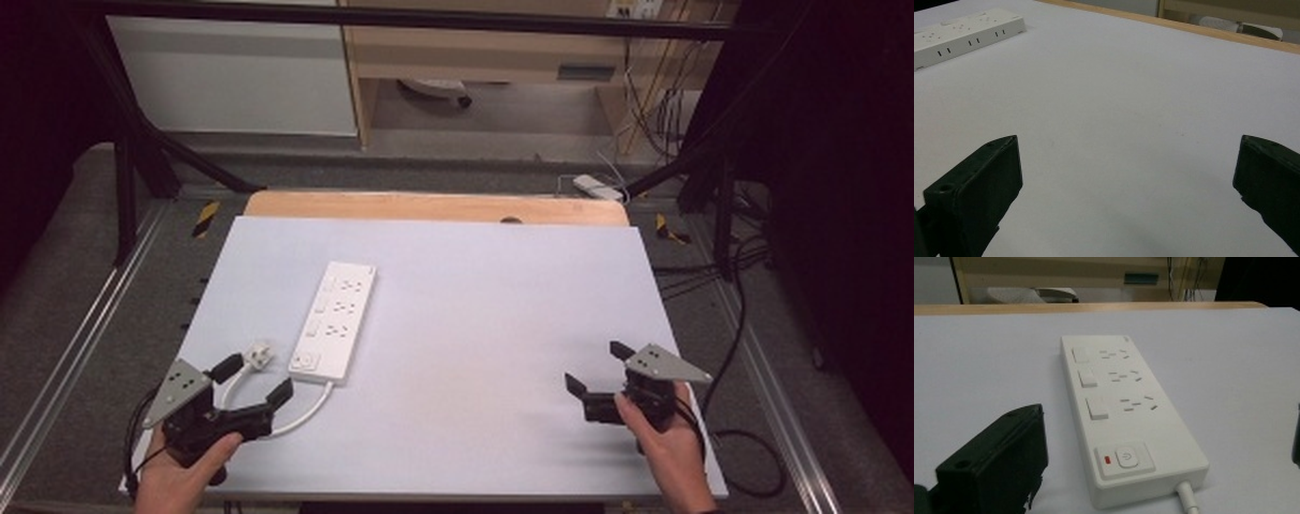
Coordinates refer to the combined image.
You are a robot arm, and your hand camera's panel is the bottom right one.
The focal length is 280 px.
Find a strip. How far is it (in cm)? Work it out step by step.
Pixel: (1128, 411)
Opposite edges: (1077, 423), (1172, 405)
Size in pixels = √((1172 − 1077)² + (423 − 405)²) = 97 px
Real size ≈ 8.7 cm
Distance = focal length × real size / size in pixels = 280 × 8.7 / 97 = 25.1 cm
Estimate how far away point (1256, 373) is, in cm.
38.3
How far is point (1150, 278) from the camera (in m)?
1.606
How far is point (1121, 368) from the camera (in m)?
0.294
